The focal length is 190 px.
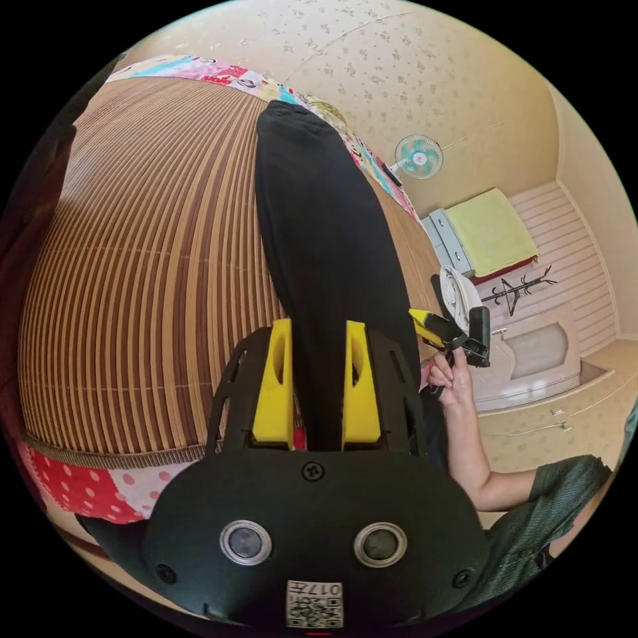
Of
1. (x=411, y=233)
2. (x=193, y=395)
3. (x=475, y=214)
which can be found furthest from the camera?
(x=475, y=214)

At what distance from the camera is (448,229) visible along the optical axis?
5.811 ft

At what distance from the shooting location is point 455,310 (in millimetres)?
752

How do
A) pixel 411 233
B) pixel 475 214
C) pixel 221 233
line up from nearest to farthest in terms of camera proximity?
1. pixel 221 233
2. pixel 411 233
3. pixel 475 214

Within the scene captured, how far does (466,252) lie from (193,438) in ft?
8.429

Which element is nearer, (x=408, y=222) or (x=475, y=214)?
(x=408, y=222)

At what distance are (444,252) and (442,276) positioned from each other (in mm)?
1539

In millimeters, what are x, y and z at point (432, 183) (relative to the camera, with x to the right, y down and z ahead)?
(1208, -1539, 1472)

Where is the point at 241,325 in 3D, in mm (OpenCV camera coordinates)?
(-72, 0, 158)

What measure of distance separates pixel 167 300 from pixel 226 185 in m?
0.167

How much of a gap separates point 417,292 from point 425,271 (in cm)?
27.7

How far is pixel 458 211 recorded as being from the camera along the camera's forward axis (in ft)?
5.660

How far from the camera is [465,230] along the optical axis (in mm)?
1705

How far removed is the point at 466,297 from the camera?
0.678 metres

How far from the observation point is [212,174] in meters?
0.165

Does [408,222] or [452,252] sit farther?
[452,252]

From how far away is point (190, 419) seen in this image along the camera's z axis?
4.23 inches

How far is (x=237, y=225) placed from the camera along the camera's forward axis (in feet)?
0.583

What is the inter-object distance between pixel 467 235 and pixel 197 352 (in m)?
2.667

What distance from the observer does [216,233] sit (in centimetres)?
15.8

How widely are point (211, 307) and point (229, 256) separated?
58 millimetres

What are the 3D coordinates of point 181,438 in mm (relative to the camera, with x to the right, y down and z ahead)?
(-103, 83, 97)

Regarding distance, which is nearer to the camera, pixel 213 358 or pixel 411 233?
pixel 213 358
